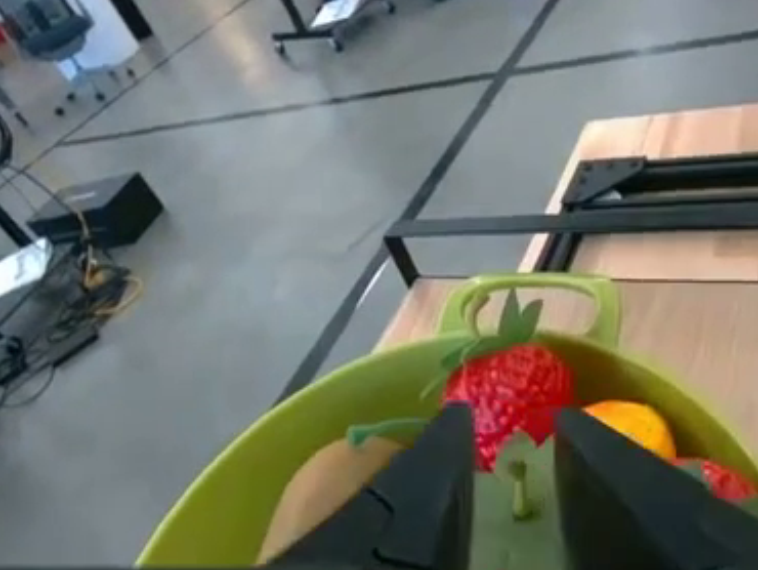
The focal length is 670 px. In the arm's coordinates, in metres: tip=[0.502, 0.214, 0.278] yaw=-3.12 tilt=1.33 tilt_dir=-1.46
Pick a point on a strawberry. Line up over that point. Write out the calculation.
Strawberry: pixel (515, 556)
Going straight down, the gripper lands at: (553, 525)
Offset right in the image ≈ -0.007 m
Offset up in the image ≈ -0.006 m
Image right, in the arm's axes = (cos(yaw), sin(yaw)) = (cos(-3.12), sin(-3.12)) = (-1.000, -0.022)
Image up, in the arm's axes = (-sin(yaw), cos(yaw)) = (0.022, -1.000)
Move = offset right × image right + offset up × image up = -0.007 × (-1.000, -0.022) + (-0.006) × (0.022, -1.000) = (0.007, 0.006) m
Target = tip + move = (0.502, 0.214) + (0.007, 0.006) = (0.509, 0.220) m
Distance to move = √(0.007² + 0.006²) = 0.009 m
Lined up before moving (within 0.02 m)? 0.009 < 0.02, so yes
